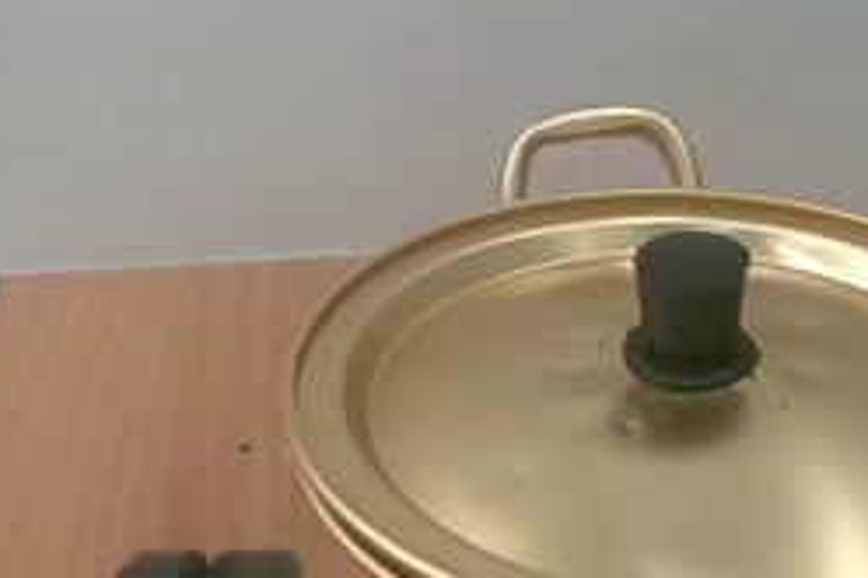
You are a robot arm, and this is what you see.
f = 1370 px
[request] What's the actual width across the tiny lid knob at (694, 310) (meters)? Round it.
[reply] Around 0.02 meters
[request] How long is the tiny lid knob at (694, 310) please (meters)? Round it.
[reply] Around 0.03 meters
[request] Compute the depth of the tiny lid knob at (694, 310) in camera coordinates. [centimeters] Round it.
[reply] Around 27 centimeters
